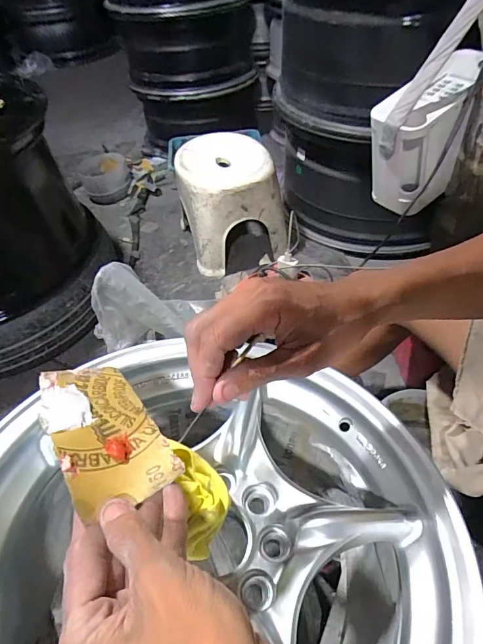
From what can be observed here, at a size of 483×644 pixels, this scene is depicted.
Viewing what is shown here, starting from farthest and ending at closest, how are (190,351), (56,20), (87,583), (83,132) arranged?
(56,20)
(83,132)
(190,351)
(87,583)

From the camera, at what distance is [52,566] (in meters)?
0.385

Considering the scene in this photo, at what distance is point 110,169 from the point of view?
1.248m

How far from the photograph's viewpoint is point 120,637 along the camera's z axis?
16.9cm

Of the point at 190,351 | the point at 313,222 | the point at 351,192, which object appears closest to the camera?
the point at 190,351

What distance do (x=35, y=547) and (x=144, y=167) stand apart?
1.168m

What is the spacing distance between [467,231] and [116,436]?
2.325ft

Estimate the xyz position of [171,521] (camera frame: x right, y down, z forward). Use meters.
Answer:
(-0.041, 0.120, 0.232)

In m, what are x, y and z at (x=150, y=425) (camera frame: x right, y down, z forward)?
(-0.063, 0.075, 0.281)

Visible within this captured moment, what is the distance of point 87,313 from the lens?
873mm

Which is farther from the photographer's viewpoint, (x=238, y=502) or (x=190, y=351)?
(x=238, y=502)

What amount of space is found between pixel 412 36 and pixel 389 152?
0.250 m

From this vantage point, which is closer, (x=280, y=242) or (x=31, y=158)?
(x=31, y=158)

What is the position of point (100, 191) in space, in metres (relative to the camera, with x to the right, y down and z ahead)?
(-0.403, -0.368, 1.235)

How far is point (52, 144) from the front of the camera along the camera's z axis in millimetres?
1501

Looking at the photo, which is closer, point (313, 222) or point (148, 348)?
point (148, 348)

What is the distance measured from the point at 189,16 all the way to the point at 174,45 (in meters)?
0.076

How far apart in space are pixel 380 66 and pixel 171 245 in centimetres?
62.5

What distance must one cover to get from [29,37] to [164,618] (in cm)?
232.0

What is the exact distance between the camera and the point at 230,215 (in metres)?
0.930

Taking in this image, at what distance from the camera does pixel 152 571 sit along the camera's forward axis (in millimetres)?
179

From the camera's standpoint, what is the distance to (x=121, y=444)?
264 millimetres

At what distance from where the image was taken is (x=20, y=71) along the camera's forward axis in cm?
202.9
